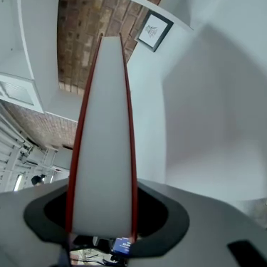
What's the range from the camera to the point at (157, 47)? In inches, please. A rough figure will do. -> 16in
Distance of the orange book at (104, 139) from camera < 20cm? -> Yep
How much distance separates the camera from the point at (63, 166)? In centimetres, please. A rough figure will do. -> 217cm
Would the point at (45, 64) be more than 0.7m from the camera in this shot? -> Nope
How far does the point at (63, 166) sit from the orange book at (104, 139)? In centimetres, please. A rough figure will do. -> 275cm
